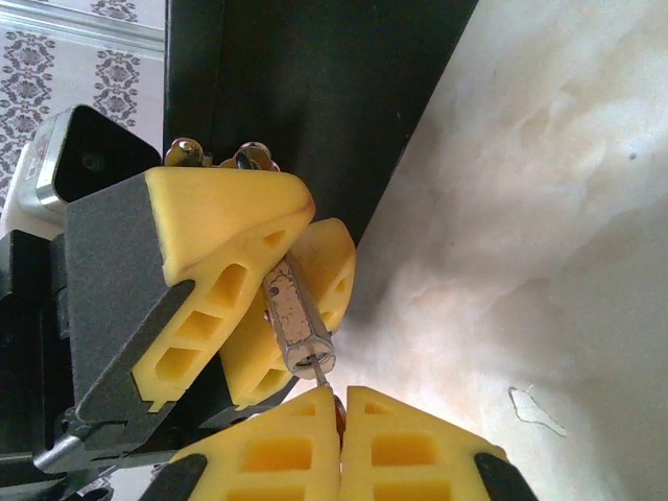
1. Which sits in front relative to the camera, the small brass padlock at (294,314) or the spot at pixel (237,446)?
The spot at pixel (237,446), I think.
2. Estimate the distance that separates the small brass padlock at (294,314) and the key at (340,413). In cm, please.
Looks like 2.9 centimeters.
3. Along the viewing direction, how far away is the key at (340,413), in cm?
It's about 7.8 centimeters away.
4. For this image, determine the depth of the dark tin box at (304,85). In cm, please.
12.5 centimeters or so.
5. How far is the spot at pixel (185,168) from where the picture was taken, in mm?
Roughly 97 millimeters.
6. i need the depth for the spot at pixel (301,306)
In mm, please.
101 millimeters.
